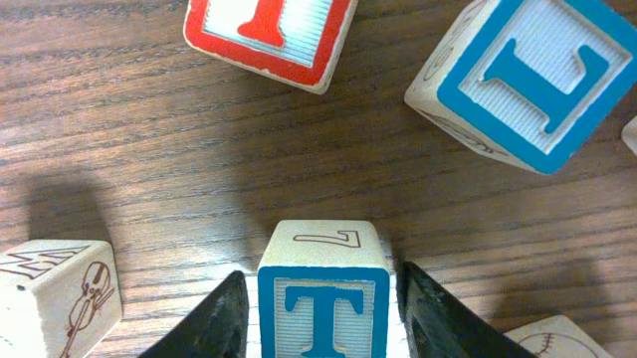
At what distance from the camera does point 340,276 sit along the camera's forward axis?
71 mm

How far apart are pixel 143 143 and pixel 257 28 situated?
0.194ft

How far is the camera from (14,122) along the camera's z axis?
10.0 centimetres

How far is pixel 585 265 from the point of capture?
10.0 cm

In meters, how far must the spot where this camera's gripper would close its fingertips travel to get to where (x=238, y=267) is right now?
0.028

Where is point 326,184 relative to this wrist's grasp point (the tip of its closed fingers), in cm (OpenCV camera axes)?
(0.4, -3.3, 0.4)

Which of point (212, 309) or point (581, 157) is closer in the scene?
point (212, 309)

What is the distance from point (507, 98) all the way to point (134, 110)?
9.8 centimetres

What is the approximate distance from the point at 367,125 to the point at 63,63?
3.63 inches

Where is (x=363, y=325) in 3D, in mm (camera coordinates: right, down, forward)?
(11, 34, 74)

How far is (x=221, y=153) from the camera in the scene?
0.322ft

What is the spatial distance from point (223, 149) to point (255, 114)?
1.5 centimetres

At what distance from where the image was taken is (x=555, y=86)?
0.061 m

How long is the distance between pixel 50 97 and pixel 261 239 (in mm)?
77

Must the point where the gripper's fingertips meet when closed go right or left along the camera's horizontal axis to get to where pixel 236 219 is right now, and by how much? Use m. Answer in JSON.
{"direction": "left", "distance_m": 0.025}

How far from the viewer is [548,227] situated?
0.098m

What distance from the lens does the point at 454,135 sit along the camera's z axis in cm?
9.0

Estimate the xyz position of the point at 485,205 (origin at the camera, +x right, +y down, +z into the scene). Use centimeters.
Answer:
(5.2, 0.8, 9.7)

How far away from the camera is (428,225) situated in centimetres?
10.0

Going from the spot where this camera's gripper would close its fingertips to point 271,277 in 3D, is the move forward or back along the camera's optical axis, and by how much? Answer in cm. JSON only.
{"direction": "back", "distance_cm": 2.2}

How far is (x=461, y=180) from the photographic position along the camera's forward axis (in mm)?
96

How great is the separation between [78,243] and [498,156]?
0.126 meters

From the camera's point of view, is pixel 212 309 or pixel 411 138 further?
pixel 411 138

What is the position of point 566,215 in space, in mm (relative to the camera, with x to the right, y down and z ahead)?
(76, 11, 97)
